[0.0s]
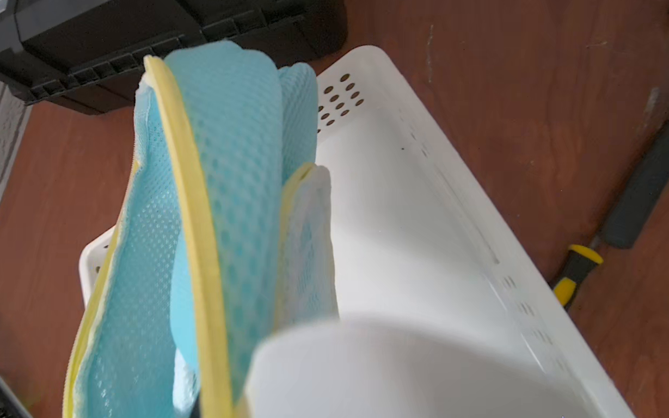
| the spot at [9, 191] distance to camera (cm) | 50 |
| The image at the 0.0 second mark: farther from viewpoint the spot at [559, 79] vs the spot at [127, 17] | spot at [559, 79] |
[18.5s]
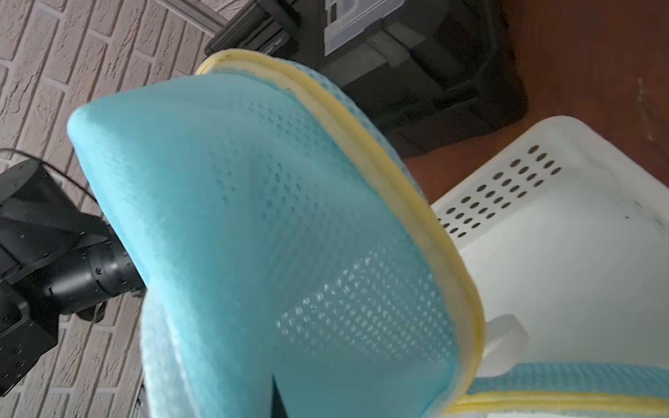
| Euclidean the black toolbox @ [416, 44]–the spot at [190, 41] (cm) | 63 |
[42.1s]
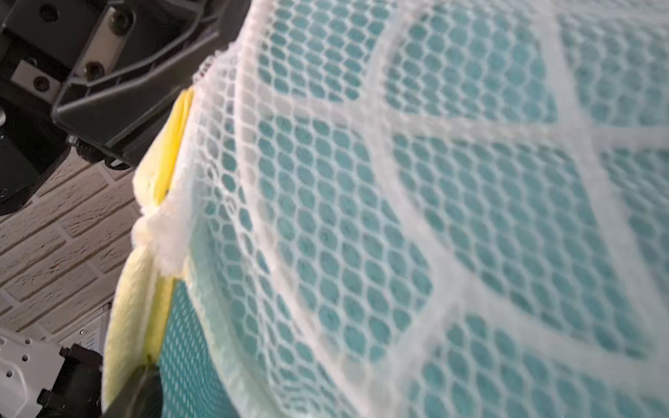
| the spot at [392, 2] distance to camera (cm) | 7 |
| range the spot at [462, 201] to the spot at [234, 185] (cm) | 4 |
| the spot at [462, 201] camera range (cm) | 6 |
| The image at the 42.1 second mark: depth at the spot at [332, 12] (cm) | 7 |
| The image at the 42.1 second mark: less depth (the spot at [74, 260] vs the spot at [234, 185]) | spot at [234, 185] |
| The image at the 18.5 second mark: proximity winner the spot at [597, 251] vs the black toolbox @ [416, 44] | black toolbox @ [416, 44] |
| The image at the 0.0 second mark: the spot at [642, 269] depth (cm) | 29 |
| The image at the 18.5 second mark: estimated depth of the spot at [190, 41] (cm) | 75 |
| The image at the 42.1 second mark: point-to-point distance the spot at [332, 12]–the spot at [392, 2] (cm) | 1 |
